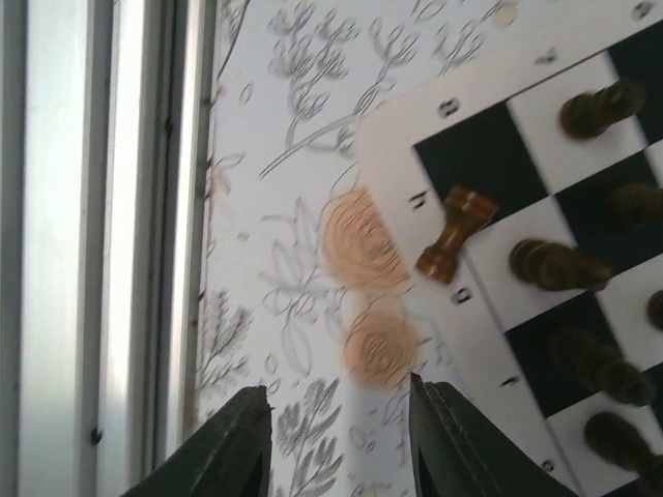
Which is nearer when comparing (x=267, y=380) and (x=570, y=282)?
(x=570, y=282)

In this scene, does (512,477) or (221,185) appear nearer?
(512,477)

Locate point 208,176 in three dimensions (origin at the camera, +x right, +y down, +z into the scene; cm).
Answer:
(-4.3, -2.5, 15.8)

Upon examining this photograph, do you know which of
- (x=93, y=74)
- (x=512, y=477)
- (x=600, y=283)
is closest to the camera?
(x=512, y=477)

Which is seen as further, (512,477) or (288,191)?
(288,191)

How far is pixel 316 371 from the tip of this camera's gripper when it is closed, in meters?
0.069

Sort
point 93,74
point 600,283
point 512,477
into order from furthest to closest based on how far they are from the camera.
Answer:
point 93,74
point 600,283
point 512,477

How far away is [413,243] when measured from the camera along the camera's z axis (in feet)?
0.516

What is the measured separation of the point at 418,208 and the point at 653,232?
0.280ft

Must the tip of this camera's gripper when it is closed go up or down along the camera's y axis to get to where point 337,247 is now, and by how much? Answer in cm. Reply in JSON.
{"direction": "up", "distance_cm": 3.5}

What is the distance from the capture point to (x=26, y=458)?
160mm

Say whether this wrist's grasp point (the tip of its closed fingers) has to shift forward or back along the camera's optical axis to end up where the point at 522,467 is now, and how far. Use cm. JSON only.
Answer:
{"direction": "back", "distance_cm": 3.6}

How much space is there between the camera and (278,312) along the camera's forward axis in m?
0.161

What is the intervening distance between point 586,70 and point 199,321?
0.535ft

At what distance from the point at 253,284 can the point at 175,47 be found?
0.087 m

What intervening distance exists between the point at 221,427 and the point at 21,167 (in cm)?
13.4

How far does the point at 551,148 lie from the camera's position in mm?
154

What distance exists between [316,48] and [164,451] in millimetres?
158

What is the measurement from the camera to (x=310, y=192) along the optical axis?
15.8cm

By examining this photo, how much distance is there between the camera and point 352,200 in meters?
0.158

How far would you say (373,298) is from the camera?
0.160m

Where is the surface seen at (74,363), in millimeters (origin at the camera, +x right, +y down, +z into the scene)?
(-92, 41, 159)

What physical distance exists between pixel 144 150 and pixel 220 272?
50 millimetres

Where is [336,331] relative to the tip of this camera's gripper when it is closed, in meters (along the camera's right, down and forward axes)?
(-0.002, -0.005, 0.067)

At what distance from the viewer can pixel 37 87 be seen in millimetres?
152

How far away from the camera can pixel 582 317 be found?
0.159 metres

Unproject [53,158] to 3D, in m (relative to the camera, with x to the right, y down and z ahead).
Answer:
(-0.096, -0.031, 0.154)
